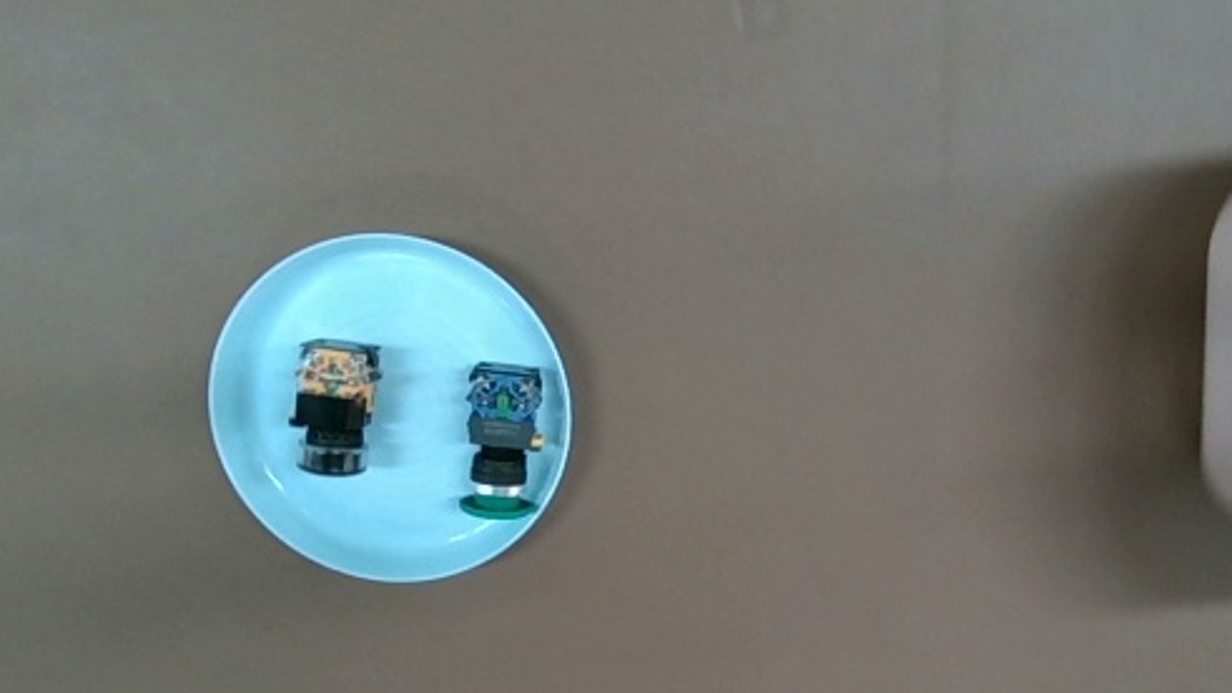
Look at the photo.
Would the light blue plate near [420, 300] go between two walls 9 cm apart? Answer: Nope.
